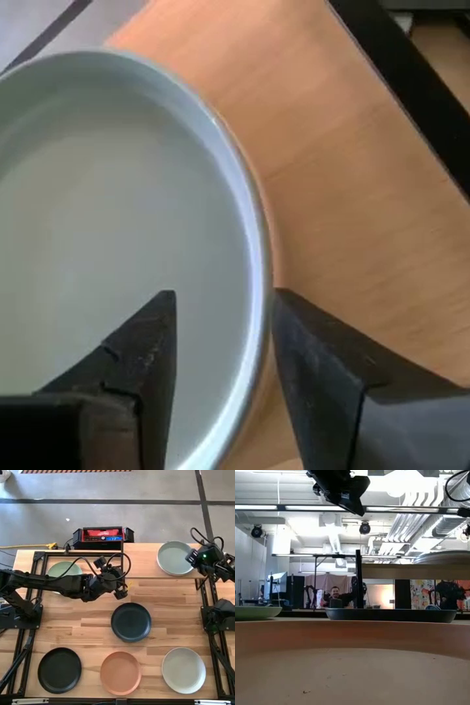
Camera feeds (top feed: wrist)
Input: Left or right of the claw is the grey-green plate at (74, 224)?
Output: left
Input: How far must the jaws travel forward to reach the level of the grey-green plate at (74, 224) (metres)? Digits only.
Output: 0.086
